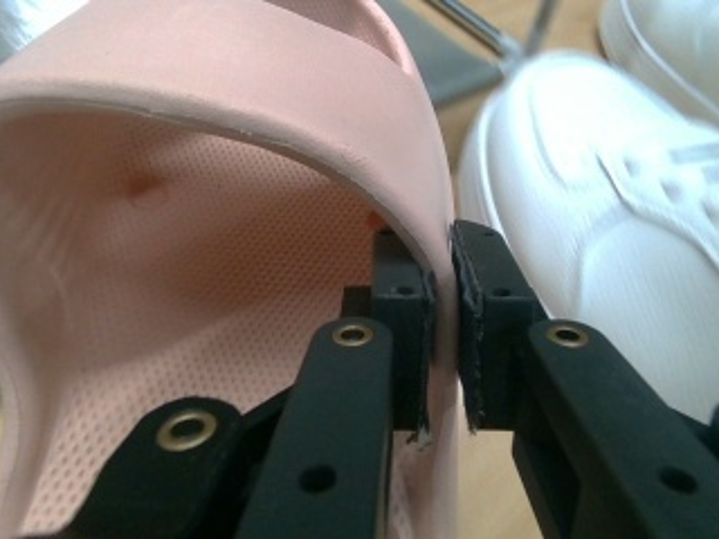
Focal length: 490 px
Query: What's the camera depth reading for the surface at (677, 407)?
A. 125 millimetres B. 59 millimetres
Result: A
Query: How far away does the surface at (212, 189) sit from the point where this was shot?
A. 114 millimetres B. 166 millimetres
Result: B
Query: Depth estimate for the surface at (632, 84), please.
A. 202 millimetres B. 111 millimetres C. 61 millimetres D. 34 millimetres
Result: A
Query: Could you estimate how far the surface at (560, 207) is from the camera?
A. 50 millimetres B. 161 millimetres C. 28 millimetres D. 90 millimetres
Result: B
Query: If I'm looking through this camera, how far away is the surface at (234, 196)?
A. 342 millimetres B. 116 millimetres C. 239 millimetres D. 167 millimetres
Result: D
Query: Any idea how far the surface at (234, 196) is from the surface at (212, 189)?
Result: 7 millimetres
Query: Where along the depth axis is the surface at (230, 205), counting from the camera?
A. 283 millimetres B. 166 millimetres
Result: B
